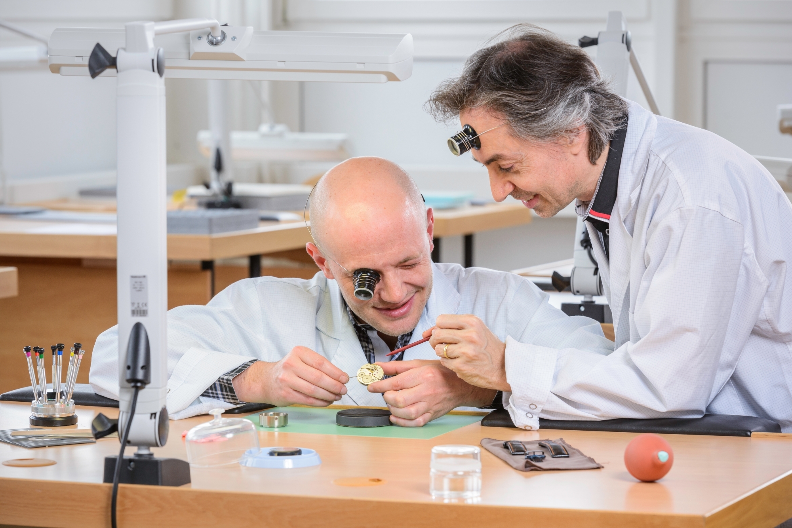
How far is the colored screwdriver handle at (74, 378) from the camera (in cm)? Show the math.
Edges: (82, 349), (66, 403)
True size ≈ 6.8 cm
Size in pixels = √((82 - 66)² + (403 - 349)²) = 56 px
Focal length ≈ 2110 px
Distance = focal length · true size / size in pixels = 2110 · 6.8 / 56 = 256.2 cm
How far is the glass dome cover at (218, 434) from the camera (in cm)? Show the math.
Edges: (185, 438), (258, 437)
True size ≈ 8.1 cm
Size in pixels = √((258 - 185)² + (438 - 437)²) = 73 px
Distance = focal length · true size / size in pixels = 2110 · 8.1 / 73 = 234.1 cm
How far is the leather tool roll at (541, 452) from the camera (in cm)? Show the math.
Edges: (481, 441), (602, 467)
True size ≈ 13.5 cm
Size in pixels = √((602 - 481)² + (467 - 441)²) = 124 px
Distance = focal length · true size / size in pixels = 2110 · 13.5 / 124 = 229.7 cm
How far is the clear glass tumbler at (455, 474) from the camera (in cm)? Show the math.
Edges: (455, 445), (455, 497)
True size ≈ 5.5 cm
Size in pixels = 497 - 445 = 52 px
Distance = focal length · true size / size in pixels = 2110 · 5.5 / 52 = 223.2 cm
